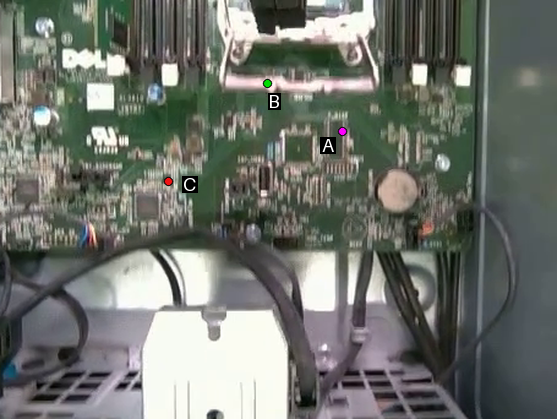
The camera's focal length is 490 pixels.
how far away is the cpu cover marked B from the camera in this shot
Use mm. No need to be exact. 237mm
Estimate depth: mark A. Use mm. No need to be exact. 239mm
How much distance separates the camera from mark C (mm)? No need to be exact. 241mm
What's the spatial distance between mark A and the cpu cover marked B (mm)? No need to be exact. 43mm
